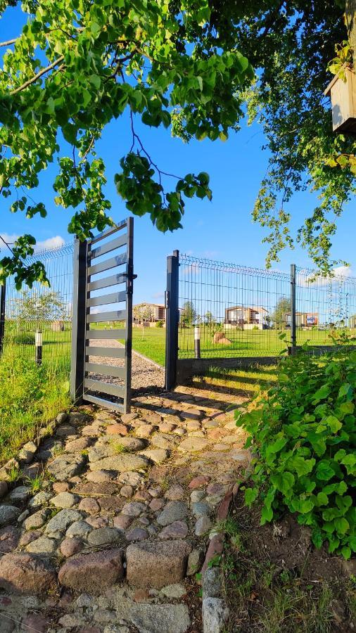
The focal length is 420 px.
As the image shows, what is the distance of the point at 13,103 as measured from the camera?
2.44 metres

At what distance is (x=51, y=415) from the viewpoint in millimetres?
5156

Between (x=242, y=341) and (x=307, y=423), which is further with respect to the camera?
(x=242, y=341)

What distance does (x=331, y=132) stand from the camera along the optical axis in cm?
828

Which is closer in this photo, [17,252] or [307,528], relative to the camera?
[307,528]

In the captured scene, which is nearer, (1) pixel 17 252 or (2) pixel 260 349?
(1) pixel 17 252

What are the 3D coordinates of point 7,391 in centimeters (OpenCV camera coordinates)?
(-232, 102, 576)

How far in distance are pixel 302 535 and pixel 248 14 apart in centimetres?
701

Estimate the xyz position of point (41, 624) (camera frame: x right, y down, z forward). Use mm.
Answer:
(-809, 1829, 2518)

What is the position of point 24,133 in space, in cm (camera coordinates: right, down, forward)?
(-111, -132, 306)

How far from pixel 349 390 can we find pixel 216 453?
2.13 metres

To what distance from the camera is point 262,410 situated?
111 inches

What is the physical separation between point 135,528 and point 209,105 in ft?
10.2

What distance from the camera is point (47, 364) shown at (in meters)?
7.04

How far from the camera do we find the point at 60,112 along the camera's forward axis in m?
2.33

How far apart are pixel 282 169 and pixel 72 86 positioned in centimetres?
902

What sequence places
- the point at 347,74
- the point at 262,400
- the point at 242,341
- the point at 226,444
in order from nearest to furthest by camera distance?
the point at 262,400 → the point at 347,74 → the point at 226,444 → the point at 242,341

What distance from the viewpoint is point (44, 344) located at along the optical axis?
808cm

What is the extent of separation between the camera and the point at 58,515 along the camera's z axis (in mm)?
3432

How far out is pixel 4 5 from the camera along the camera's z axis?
6449mm

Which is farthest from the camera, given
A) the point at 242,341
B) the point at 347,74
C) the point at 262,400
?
the point at 242,341

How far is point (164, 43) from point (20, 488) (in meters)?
4.53

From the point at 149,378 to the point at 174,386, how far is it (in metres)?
1.11
